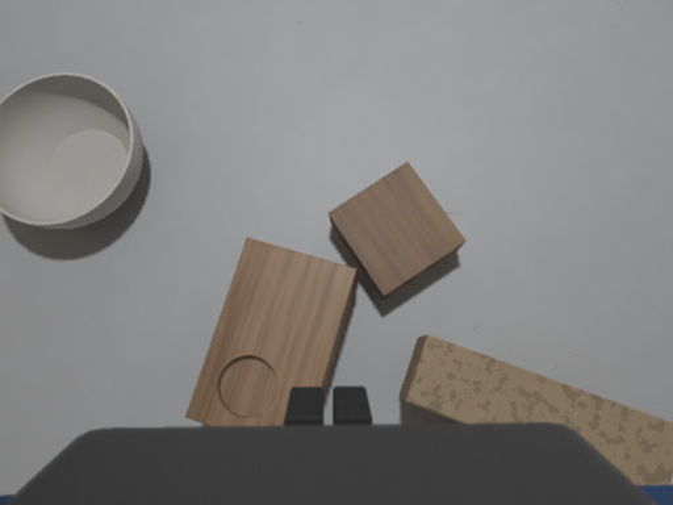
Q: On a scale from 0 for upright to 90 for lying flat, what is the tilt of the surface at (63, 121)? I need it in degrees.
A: 46°
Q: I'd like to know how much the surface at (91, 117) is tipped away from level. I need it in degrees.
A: 42°
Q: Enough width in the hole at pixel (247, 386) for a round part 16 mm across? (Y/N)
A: Y
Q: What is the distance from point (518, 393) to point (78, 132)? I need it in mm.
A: 264 mm
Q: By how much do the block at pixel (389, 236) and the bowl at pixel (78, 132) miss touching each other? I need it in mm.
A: 99 mm
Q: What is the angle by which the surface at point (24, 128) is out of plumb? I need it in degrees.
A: 27°
